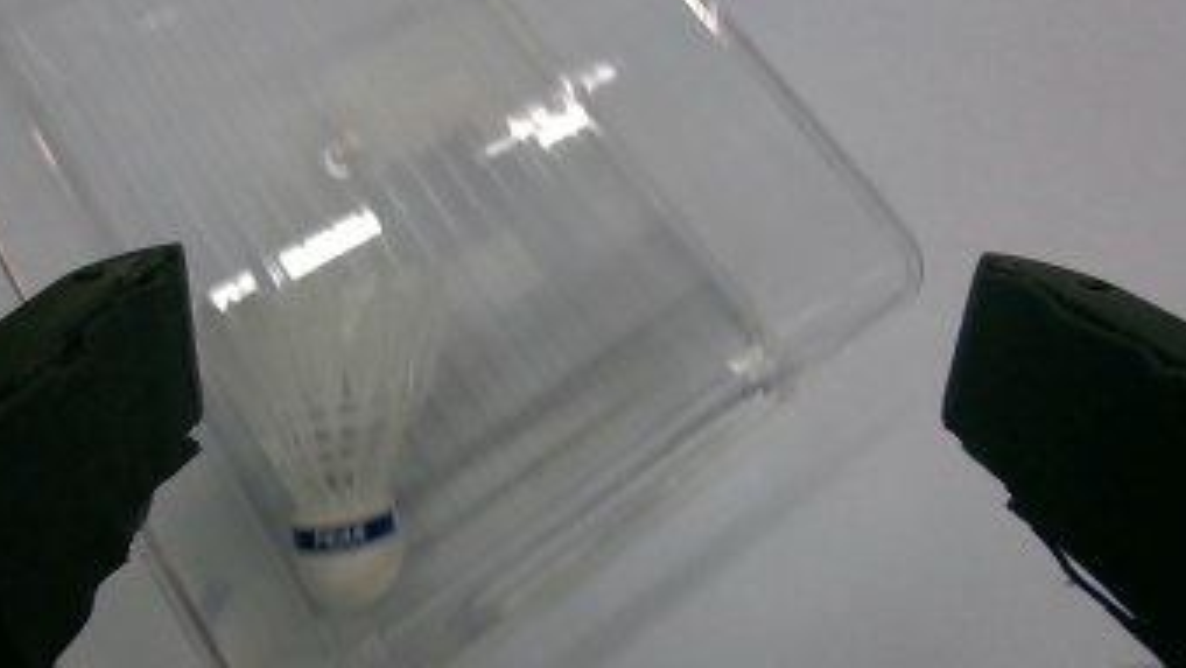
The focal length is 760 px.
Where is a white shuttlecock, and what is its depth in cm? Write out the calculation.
Pixel: (327, 340)
Edges: (327, 278), (327, 603)
Size in pixels = 603 - 278 = 325 px
Real size ≈ 8.8 cm
Distance from the camera = focal length · real size / size in pixels = 760 · 8.8 / 325 = 20.6 cm
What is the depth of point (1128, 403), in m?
0.067
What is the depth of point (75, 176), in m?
0.228
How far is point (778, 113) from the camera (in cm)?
25.4
